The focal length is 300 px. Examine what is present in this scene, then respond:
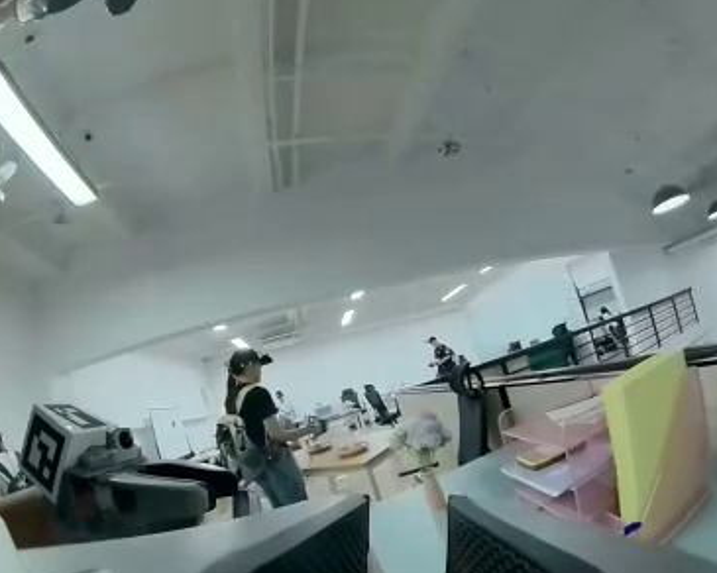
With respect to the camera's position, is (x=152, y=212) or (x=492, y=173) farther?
(x=492, y=173)

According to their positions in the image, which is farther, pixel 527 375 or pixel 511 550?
pixel 527 375

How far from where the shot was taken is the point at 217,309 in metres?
2.887

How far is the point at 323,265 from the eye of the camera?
312.9cm

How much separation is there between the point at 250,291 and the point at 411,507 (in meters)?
2.606

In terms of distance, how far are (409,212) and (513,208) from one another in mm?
1437

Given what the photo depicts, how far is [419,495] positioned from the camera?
85.2 cm

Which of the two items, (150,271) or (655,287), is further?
(655,287)

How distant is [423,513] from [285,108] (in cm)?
280.7

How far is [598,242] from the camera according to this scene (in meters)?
3.763

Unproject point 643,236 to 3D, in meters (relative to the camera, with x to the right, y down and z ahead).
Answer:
(5.030, -1.211, 4.025)

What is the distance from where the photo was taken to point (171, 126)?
226.9 centimetres

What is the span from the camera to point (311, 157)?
126.87 inches

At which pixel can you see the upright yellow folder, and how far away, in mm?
(645, 434), 298 mm

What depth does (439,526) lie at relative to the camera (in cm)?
61.3

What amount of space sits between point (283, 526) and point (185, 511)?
189 mm

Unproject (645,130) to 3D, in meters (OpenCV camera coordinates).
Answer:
(3.727, -2.425, 2.875)

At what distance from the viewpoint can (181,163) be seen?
8.678 ft
